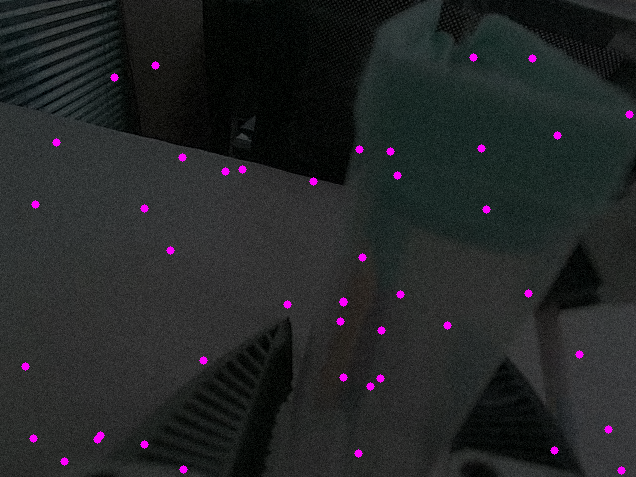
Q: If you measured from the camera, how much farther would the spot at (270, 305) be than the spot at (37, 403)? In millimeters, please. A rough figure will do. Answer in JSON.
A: {"answer_mm": 88}
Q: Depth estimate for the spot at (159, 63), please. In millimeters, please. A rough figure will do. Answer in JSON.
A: {"answer_mm": 1036}
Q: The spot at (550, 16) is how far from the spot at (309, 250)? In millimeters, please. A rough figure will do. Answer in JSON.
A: {"answer_mm": 345}
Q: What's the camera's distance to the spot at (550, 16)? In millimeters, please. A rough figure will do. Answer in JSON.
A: {"answer_mm": 452}
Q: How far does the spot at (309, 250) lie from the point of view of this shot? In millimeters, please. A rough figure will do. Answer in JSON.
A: {"answer_mm": 373}
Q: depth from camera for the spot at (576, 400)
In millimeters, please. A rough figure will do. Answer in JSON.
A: {"answer_mm": 307}
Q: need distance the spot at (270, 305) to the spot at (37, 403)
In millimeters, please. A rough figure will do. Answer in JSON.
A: {"answer_mm": 144}
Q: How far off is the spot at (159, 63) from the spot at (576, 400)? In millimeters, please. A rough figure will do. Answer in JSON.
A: {"answer_mm": 1043}
